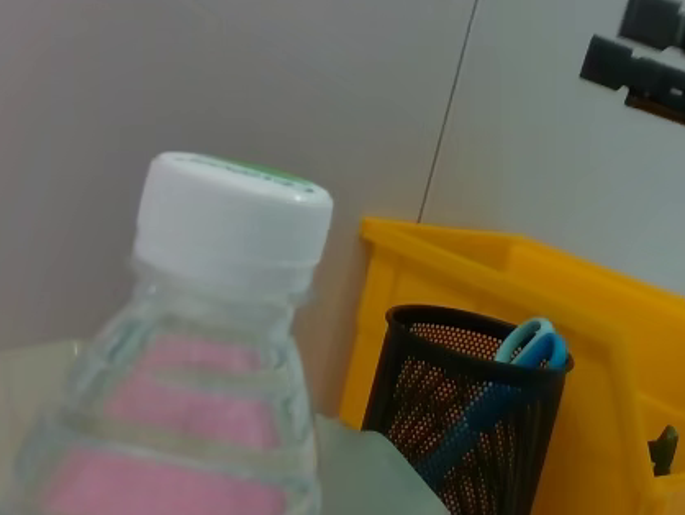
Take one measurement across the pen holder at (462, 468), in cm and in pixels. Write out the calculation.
True size ≈ 7.7 cm
Opposite edges: (364, 426), (543, 466)
Apparent size = √((543 − 364)² + (466 − 426)²) = 183 px
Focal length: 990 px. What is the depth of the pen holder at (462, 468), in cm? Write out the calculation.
Depth = focal length × true size / apparent size = 990 × 7.7 / 183 = 41.7 cm
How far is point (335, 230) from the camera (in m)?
0.55
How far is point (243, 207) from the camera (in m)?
0.16
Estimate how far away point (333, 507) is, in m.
0.40
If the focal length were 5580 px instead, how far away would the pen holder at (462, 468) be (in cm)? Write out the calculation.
Depth = focal length × true size / apparent size = 5580 × 7.7 / 183 = 234.8 cm
